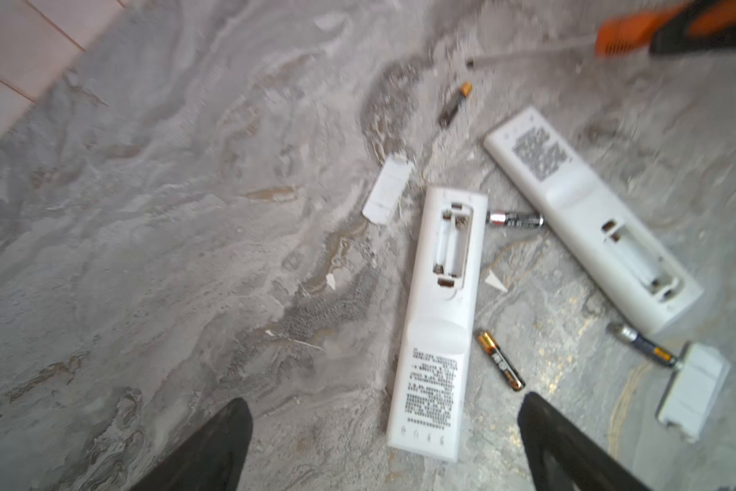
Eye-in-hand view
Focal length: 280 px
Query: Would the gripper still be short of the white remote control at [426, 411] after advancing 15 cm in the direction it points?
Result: No.
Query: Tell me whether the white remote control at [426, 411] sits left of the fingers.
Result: No.
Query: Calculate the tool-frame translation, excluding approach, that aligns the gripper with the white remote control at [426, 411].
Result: Right by 3.1 cm, down by 8.6 cm.
